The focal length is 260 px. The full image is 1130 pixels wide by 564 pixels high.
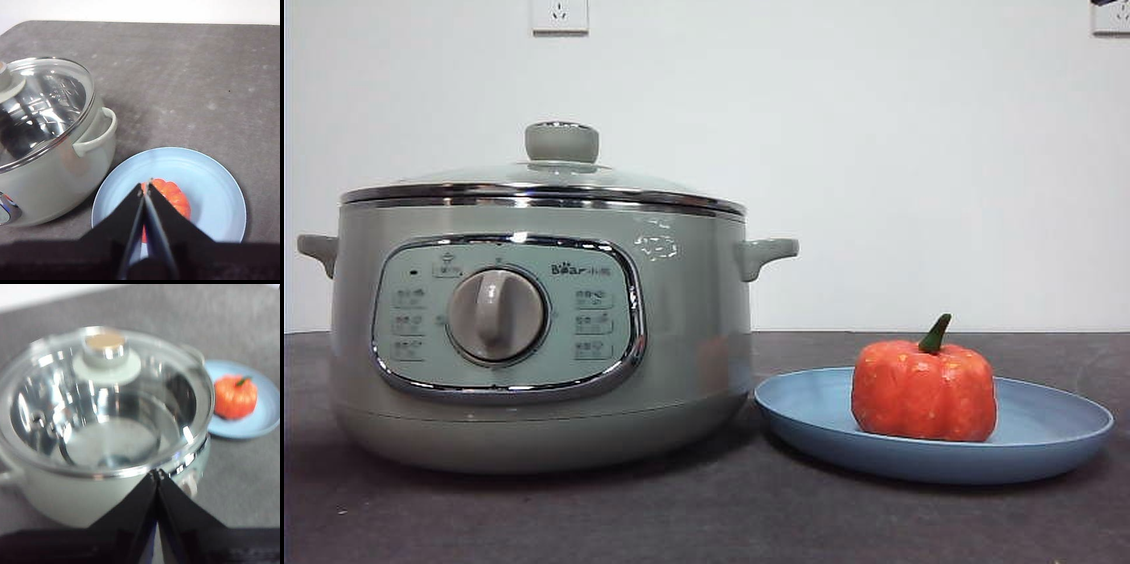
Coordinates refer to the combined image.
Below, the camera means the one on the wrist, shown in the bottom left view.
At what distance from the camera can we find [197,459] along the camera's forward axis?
25.4 centimetres

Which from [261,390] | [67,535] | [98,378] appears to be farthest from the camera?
[261,390]

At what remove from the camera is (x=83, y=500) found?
0.247 m

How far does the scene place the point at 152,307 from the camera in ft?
2.277

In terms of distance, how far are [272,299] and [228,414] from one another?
55.1cm

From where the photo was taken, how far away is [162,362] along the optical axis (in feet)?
1.119

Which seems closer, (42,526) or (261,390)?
(42,526)

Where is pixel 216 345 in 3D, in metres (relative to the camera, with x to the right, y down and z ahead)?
(0.172, -0.177, 0.587)

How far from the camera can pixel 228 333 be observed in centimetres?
62.4

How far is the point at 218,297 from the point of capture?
75.8cm

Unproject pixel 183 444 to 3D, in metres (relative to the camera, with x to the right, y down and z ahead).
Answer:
(0.039, 0.019, 0.237)

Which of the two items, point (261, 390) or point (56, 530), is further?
point (261, 390)

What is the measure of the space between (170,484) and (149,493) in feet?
0.038

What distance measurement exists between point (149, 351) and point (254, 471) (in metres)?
0.230

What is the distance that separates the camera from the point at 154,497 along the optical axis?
0.109 m

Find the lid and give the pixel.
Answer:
[99, 394]

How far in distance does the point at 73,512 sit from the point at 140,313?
54.1 centimetres

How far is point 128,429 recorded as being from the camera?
0.368 meters
